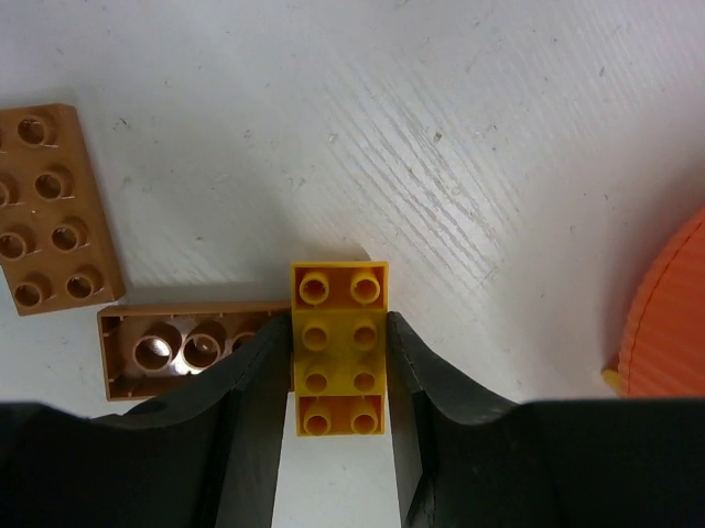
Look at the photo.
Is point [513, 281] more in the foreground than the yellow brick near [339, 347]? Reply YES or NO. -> NO
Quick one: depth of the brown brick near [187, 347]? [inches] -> Roughly 5.9 in.
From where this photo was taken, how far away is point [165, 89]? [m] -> Looks like 0.137 m.
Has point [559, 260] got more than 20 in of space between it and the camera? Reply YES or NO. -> NO
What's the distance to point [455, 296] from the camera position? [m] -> The depth is 0.167 m.
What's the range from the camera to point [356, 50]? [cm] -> Approximately 14.2 cm.
